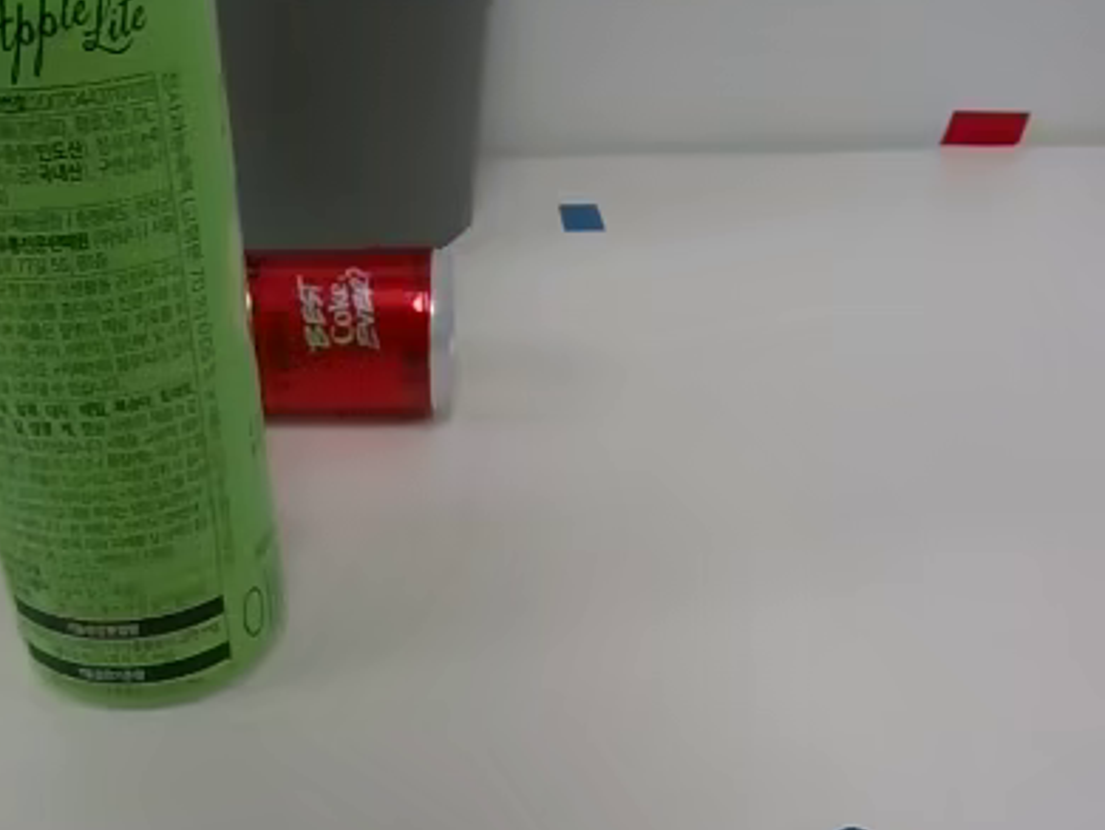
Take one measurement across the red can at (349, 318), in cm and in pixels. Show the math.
True size ≈ 5.1 cm
Opposite edges: (349, 253), (349, 417)
Apparent size = 417 - 253 = 164 px
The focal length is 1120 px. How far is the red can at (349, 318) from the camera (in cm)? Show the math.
Depth = focal length * true size / apparent size = 1120 * 5.1 / 164 = 34.8 cm
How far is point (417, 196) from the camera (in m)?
0.475
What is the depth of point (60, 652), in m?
0.247
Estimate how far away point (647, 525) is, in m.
0.316
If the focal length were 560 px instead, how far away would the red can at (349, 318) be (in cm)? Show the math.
Depth = focal length * true size / apparent size = 560 * 5.1 / 164 = 17.4 cm
